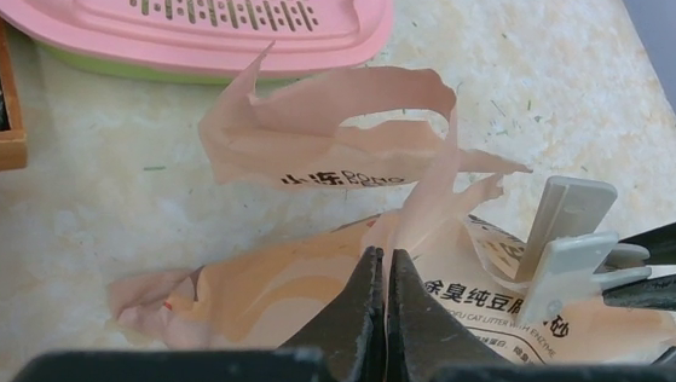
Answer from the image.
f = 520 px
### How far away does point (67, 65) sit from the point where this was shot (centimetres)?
37.9 cm, roughly.

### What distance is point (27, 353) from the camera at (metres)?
Somewhere near 0.320 m.

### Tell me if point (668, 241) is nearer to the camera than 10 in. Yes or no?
yes

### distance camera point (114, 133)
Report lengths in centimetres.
That's 37.9 cm.

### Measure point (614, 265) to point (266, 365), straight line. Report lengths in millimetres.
Around 196 mm.

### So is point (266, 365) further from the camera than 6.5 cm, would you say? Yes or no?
no

